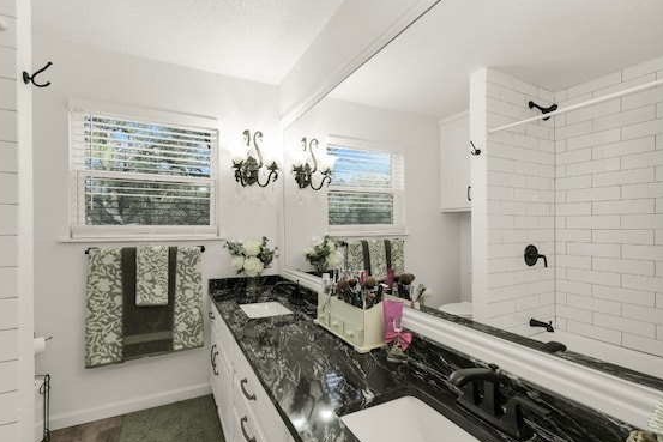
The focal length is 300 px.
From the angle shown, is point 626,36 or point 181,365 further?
point 181,365

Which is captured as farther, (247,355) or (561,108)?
(247,355)

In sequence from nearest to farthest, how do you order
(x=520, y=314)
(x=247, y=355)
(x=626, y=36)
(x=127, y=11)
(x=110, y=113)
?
(x=626, y=36) < (x=520, y=314) < (x=247, y=355) < (x=127, y=11) < (x=110, y=113)

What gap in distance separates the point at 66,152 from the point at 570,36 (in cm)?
253

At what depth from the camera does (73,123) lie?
1918 millimetres

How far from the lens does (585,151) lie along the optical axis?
2.47ft

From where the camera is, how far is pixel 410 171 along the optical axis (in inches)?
52.5

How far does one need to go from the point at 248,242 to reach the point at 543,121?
1926 mm

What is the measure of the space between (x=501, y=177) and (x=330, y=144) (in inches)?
43.1

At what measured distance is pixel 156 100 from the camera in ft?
7.03

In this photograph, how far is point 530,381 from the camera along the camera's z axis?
80 cm

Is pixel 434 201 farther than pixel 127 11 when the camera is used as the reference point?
No

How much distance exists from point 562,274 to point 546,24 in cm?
64

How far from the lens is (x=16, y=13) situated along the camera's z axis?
961 millimetres

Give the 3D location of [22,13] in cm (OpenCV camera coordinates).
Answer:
(-108, -72, 101)

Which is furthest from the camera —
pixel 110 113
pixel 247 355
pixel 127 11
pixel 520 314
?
pixel 110 113

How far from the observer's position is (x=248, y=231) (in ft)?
7.92

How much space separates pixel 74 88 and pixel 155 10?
2.60ft

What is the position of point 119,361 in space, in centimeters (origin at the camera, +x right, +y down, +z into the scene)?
(-143, 95, 190)

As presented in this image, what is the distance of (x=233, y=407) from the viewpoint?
4.51 feet

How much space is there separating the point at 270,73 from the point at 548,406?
2.53m

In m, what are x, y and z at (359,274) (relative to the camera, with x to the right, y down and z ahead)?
(0.13, 0.27, 1.47)

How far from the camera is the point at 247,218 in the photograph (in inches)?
95.0
